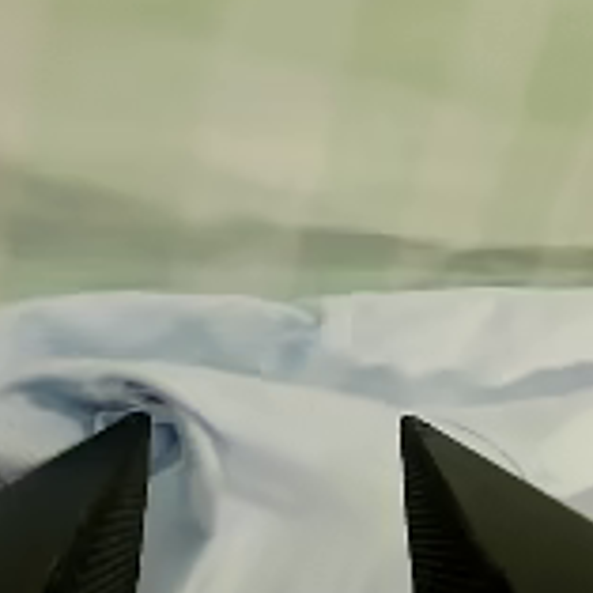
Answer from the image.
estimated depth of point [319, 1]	20.7 centimetres
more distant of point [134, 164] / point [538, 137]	Point [538, 137]
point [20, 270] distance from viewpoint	18.3 centimetres
